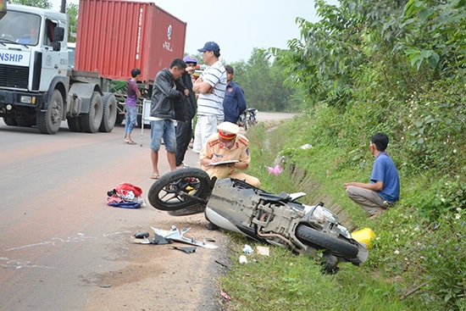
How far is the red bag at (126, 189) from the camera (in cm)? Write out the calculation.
Opposite edges: (115, 187), (142, 191)
Physical size ≈ 34.4 cm
Size in the image = √((142 − 115)² + (191 − 187)²) = 27 px
Focal length ≈ 710 px
Depth = focal length × physical size / size in the image = 710 × 34.4 / 27 = 904.6 cm
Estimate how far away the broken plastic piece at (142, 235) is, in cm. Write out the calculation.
Opposite edges: (134, 235), (149, 235)
Physical size ≈ 15.4 cm
Size in the image = 149 − 134 = 15 px
Depth = focal length × physical size / size in the image = 710 × 15.4 / 15 = 728.9 cm
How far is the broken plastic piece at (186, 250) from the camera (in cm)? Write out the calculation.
Opposite edges: (173, 248), (196, 248)
Physical size ≈ 21.5 cm
Size in the image = 196 − 173 = 23 px
Depth = focal length × physical size / size in the image = 710 × 21.5 / 23 = 663.7 cm
